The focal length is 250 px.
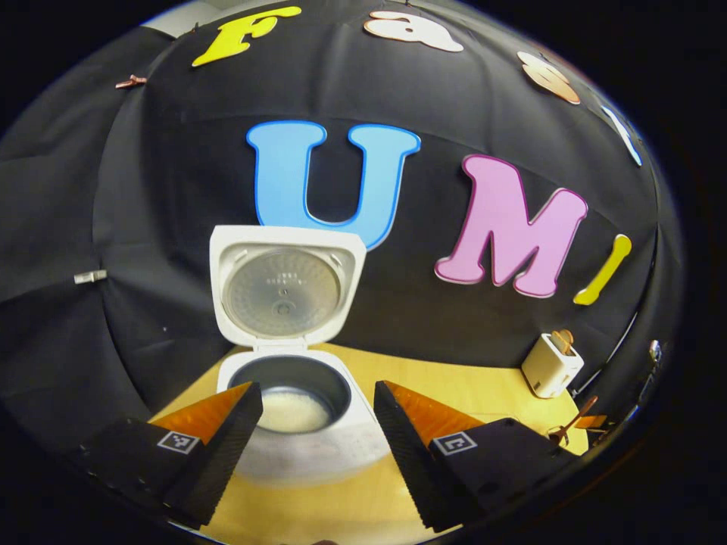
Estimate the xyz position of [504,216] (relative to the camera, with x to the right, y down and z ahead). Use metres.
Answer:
(0.296, -0.130, 0.428)

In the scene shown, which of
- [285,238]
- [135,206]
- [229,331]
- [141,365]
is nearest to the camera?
[285,238]

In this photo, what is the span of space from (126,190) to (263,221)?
44.5 centimetres

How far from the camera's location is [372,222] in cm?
46.3

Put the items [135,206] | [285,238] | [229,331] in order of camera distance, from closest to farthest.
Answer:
[285,238] → [229,331] → [135,206]

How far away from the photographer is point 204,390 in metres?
0.402

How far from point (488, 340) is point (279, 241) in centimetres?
62.6

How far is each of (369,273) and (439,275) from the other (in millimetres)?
154

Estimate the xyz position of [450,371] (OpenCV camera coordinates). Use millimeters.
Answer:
(293, 349, 684)

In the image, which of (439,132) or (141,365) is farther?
(141,365)

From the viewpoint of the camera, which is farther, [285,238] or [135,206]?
[135,206]

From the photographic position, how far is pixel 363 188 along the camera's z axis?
0.431m

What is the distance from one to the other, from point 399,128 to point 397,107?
5.3 centimetres

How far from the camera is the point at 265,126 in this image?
1.218 feet

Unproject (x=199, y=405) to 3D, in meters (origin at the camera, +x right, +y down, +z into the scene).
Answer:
(-0.082, 0.080, 0.087)

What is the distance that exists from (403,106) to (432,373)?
0.768 metres

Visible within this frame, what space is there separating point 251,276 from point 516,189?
0.529m

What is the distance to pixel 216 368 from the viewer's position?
1.638 ft

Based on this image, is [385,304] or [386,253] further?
[385,304]

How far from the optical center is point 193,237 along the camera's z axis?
0.504m

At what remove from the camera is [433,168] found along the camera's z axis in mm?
406

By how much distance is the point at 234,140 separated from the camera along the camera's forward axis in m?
0.386

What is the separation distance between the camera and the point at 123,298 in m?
0.428
